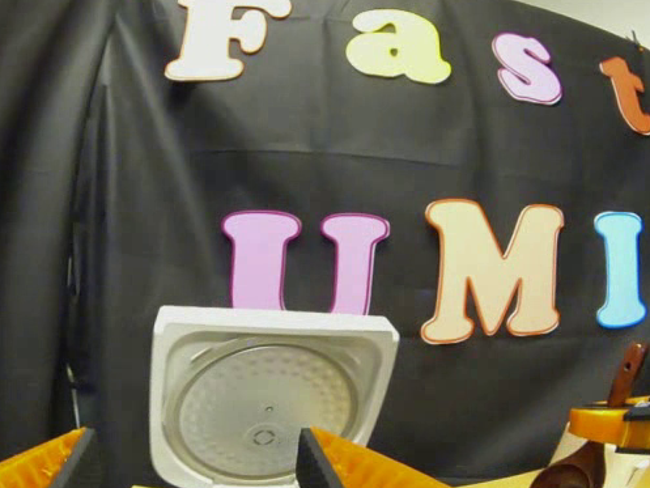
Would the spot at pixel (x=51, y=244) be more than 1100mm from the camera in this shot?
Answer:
No.
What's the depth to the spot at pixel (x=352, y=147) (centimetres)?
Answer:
80.9cm.
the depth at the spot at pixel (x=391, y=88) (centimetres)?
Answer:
82.9cm.
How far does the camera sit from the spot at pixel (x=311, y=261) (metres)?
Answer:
0.789m.
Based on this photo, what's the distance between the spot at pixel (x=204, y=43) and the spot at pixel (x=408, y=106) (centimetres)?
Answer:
49.1cm.
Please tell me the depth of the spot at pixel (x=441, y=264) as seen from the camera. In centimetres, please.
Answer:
76.8cm.
